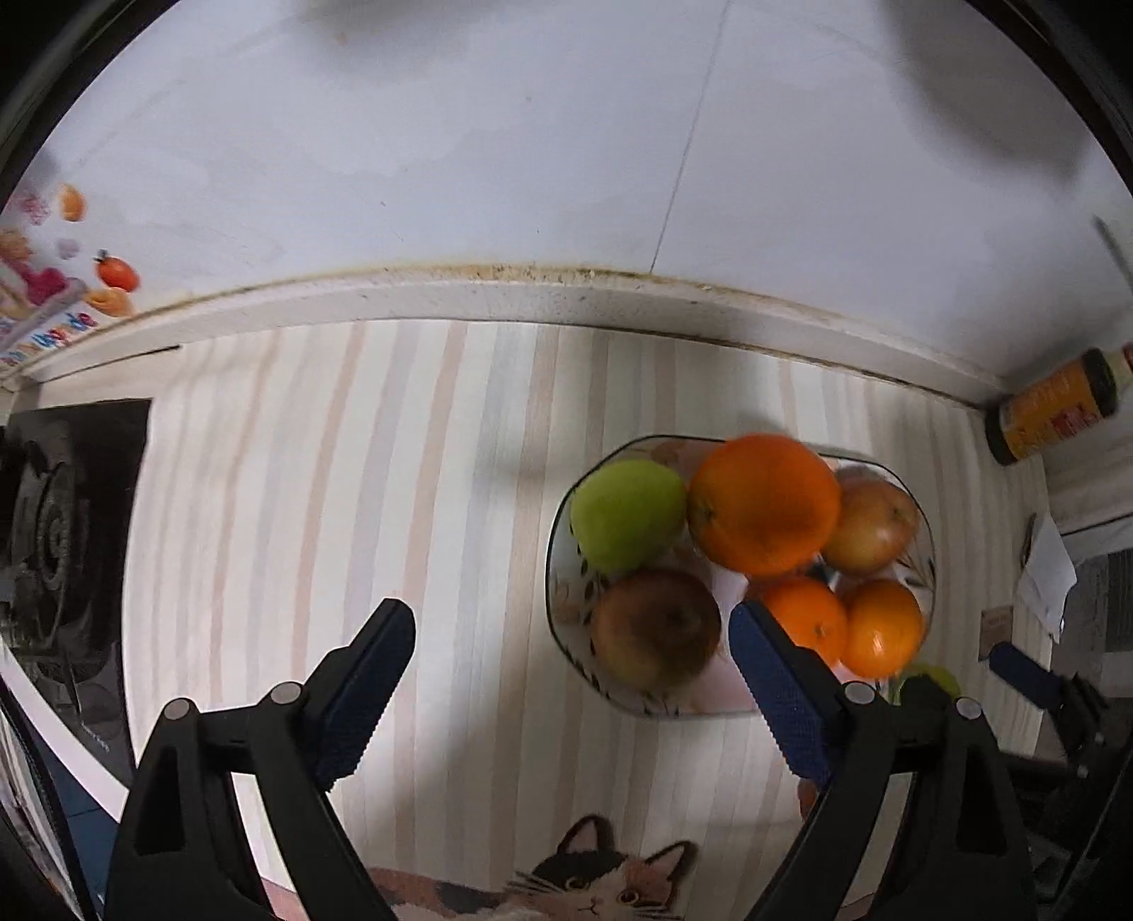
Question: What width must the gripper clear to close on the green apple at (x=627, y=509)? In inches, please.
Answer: About 2.2 inches.

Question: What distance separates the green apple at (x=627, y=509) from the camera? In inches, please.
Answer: About 7.6 inches.

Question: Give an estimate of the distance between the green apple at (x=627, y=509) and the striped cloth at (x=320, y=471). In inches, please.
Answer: About 7.9 inches.

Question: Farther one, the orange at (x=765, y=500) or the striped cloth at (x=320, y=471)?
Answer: The striped cloth.

